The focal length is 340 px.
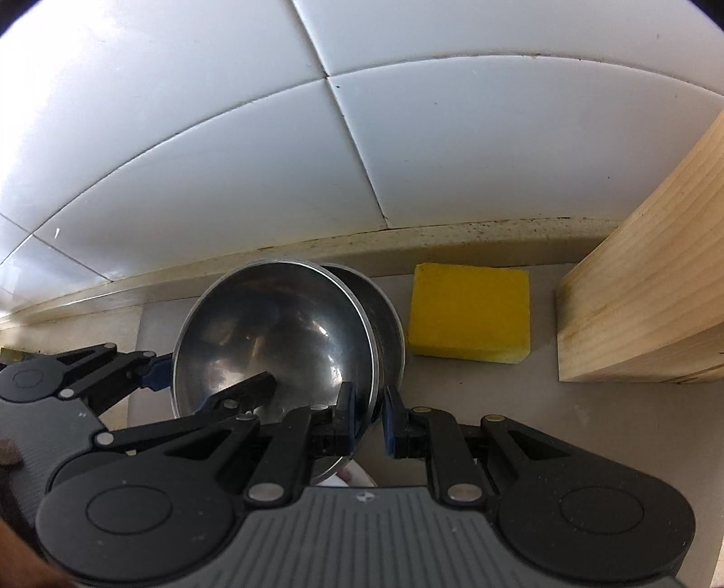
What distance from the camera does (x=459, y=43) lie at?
0.097 meters

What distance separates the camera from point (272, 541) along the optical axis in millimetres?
42

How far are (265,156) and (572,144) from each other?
0.551ft

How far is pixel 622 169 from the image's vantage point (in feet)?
0.454

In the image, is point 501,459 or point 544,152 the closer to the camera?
point 501,459

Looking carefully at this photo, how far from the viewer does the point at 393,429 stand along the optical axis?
3.69 inches

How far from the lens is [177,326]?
12.35 inches

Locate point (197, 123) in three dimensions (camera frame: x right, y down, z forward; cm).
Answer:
(-8.9, -10.1, 14.1)

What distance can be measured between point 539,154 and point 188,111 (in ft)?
0.609

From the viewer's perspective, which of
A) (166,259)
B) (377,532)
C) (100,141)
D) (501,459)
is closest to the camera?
(377,532)

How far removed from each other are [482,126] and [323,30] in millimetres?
87

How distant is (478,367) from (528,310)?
5.5 cm

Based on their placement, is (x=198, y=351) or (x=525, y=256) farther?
(x=525, y=256)

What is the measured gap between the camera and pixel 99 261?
0.296 m

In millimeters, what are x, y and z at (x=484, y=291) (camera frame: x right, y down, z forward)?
(76, -14, 204)

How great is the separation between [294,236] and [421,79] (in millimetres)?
159

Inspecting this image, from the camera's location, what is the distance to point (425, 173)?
177 mm

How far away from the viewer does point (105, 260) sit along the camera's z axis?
29.5 cm

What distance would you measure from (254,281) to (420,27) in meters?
0.130

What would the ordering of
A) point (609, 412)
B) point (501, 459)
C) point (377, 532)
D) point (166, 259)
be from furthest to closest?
point (166, 259) > point (609, 412) > point (501, 459) > point (377, 532)

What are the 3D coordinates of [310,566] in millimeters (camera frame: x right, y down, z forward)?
(-8, 36, 37)

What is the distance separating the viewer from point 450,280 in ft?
0.694

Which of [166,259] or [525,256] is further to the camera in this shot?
[166,259]
